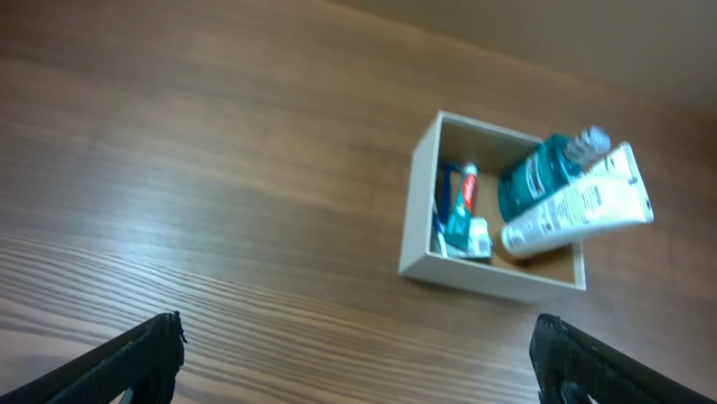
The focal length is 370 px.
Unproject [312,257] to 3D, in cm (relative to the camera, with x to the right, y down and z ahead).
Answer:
(-5.9, 6.7, 45.0)

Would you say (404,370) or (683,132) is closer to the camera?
(404,370)

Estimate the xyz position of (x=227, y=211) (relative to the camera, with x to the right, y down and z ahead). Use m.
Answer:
(-0.164, 0.011, 0.452)

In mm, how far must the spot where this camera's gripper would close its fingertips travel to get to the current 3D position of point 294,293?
350

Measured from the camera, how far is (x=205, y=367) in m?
0.382

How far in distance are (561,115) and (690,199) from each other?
25.7cm

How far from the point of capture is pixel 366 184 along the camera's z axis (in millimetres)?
505

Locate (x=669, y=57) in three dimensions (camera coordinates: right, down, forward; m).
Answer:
(0.542, -0.254, 0.630)

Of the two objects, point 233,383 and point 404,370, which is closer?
point 233,383

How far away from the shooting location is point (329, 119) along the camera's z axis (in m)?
0.535

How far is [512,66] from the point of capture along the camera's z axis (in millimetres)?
655

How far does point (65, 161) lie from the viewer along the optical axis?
0.437 metres

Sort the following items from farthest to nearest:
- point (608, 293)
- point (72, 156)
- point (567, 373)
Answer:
point (608, 293) > point (72, 156) > point (567, 373)

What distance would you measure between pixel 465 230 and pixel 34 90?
583 mm

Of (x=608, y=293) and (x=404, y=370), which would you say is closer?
(x=404, y=370)

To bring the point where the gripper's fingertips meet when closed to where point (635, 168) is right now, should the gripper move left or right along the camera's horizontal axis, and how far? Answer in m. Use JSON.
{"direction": "right", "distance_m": 0.251}

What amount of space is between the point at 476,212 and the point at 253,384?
0.359 meters

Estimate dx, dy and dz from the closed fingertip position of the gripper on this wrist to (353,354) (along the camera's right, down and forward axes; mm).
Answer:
(-6, 139, 321)

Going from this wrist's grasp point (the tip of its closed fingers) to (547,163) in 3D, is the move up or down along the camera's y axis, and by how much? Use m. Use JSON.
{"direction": "up", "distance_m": 0.081}

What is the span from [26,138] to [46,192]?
81 mm

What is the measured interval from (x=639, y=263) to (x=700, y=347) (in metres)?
0.130

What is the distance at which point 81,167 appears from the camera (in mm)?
437

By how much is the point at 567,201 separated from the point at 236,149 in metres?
0.405

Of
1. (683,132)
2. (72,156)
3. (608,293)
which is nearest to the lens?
(72,156)

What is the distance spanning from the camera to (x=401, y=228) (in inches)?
19.24

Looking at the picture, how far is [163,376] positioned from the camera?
0.284 ft

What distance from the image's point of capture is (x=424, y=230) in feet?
1.322
